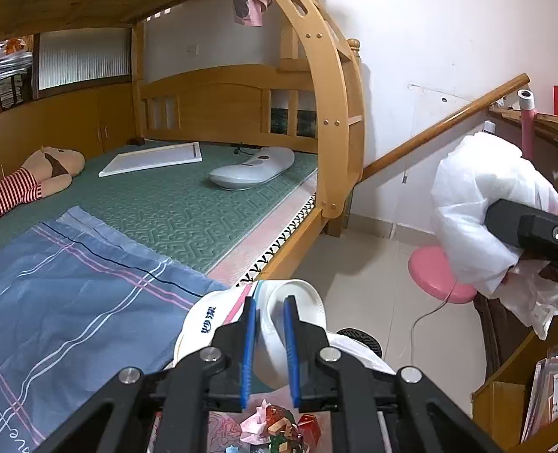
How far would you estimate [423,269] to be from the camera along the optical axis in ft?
3.33

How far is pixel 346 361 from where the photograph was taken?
72mm

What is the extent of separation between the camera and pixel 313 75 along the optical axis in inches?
24.95

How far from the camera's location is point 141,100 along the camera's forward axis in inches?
59.97

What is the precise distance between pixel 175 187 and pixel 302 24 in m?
0.66

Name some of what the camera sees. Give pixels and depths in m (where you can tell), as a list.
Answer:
- crushed white paper cup (279, 328)
- white plastic wad (481, 211): 0.089 m
- blue blanket (64, 289): 0.372 m

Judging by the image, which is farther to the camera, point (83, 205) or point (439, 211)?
point (83, 205)

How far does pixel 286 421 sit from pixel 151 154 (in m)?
1.35

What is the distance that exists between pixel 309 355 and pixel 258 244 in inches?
19.63

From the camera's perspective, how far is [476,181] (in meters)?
0.09

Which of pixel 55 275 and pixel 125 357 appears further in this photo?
pixel 55 275

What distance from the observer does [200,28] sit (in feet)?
3.92

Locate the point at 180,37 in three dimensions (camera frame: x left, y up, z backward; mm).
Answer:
(602, 1202, -1262)

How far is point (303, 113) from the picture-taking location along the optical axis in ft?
3.83

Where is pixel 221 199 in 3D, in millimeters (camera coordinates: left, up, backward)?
(166, 78, -754)

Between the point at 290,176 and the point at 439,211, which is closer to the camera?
the point at 439,211

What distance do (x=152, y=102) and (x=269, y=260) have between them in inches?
61.25

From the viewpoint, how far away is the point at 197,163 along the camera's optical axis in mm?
1090
